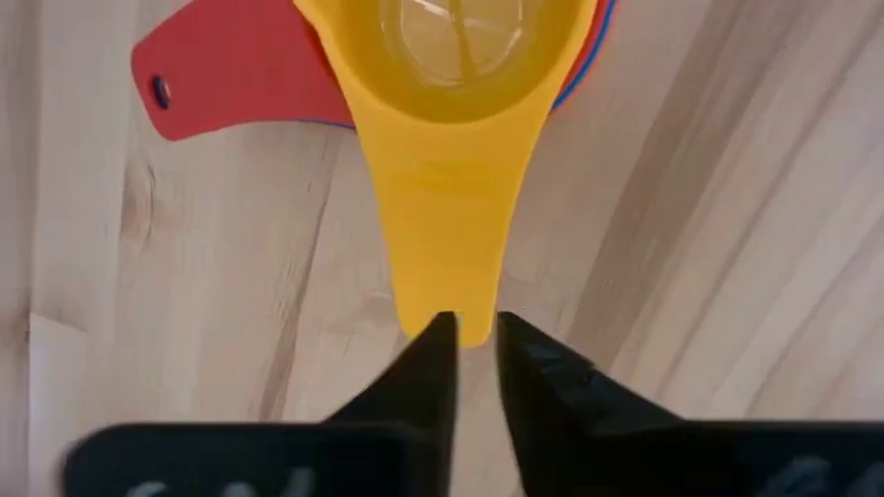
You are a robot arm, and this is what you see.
Break down the path from the hand to the yellow cup into its three gripper-frame parts.
Options: left: 0.016m, then up: 0.063m, then forward: 0.025m | left: 0.016m, then down: 0.063m, then forward: 0.025m
Answer: left: 0.016m, then up: 0.063m, then forward: 0.025m
